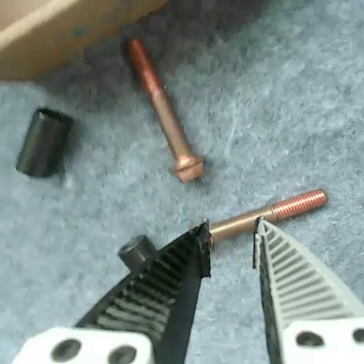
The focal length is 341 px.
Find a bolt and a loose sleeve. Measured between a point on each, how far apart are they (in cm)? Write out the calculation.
Bolt: at (282, 207), depth: about 18.1 cm
Loose sleeve: at (43, 142), depth: about 16.9 cm
Offset across the image: about 12.4 cm
Depth offset = 18.1 - 16.9 = 1.2 cm
Straight-line distance = sqrt(offset across the image^2 + depth offset^2) = sqrt(12.4^2 + 1.2^2) = 12.5 cm
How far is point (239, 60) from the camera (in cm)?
17.0
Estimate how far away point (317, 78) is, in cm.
17.0
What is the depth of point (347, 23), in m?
0.163
